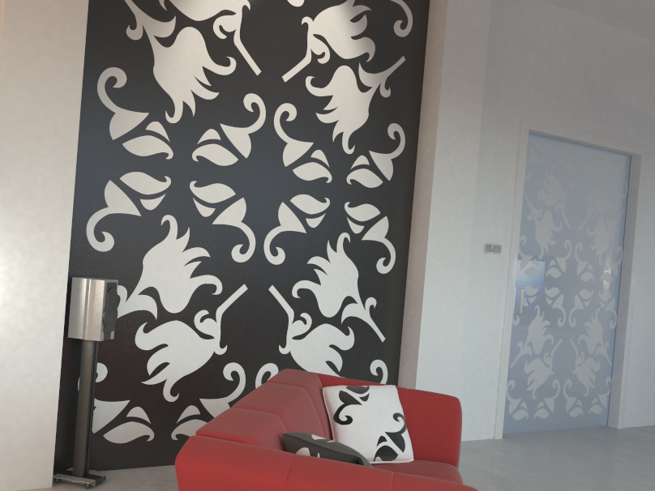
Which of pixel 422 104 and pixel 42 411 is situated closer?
pixel 42 411

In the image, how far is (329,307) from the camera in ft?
15.9

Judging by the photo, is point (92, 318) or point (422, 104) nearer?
point (92, 318)

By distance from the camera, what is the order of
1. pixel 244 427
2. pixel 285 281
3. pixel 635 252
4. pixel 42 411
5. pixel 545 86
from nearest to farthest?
pixel 244 427
pixel 42 411
pixel 285 281
pixel 545 86
pixel 635 252

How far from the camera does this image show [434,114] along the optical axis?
507cm

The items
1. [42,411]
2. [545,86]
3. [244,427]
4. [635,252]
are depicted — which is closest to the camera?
[244,427]

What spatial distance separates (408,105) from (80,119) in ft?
7.52

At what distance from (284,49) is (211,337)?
1876 millimetres

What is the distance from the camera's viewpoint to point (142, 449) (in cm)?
418

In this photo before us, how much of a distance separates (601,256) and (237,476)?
16.9 ft

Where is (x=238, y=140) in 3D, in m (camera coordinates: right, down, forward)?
(-0.55, -0.65, 4.46)

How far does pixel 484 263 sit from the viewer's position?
18.3ft

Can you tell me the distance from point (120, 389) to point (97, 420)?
0.69ft

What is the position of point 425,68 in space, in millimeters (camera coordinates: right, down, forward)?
(703, -1263, 5194)

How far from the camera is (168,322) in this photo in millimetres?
4251

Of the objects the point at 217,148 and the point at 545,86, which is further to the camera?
the point at 545,86

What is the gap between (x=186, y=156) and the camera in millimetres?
4285

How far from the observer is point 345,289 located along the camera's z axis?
491 centimetres

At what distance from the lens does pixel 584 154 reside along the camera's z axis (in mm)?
6280

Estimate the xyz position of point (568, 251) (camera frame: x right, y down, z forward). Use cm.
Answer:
(207, 5, 621)

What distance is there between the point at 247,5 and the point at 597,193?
3598mm

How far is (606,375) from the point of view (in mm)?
6537

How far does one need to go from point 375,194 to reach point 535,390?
2.36 m
